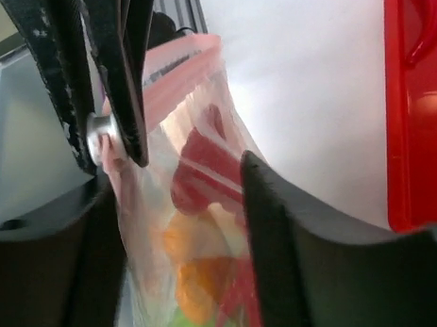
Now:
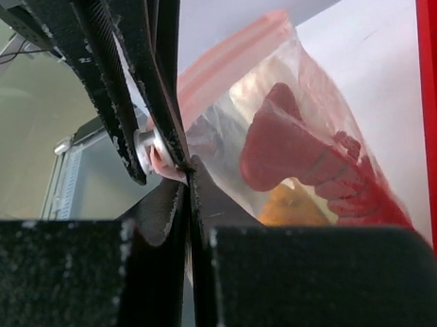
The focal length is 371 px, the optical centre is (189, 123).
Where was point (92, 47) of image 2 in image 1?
moved
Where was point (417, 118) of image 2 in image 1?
[369, 41]
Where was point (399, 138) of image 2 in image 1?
[351, 60]
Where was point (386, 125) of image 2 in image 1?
[338, 47]
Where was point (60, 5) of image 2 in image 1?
moved
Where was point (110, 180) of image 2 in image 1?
[38, 102]
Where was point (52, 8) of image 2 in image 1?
moved
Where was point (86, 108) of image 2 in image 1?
[2, 23]
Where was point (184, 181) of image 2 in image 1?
on the gripper
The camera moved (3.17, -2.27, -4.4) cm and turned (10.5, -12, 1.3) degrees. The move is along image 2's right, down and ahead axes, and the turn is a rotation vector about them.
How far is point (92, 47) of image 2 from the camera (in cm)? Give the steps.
Same point in image 1: it moved, so can't triangulate
Estimated depth ≈ 11.0 cm
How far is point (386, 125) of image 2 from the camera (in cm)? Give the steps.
Same point in image 1: (338, 47)
Lens distortion: small
Corrected for the turn = (338, 47) rotated by (-10.5, 12, -1.3) degrees = (432, 107)
Parallax in x = 432 - 386 = 46 px
Pixels from centre = 432 - 189 = 243 px
Depth = (focal length · move right - pixels from centre · move ahead) / parallax = (371 · 3.17 - 243 · (-4.4)) / 46 = (1176.07 - (-1069.2)) / 46 = 2245.27 / 46 = 48.8 cm
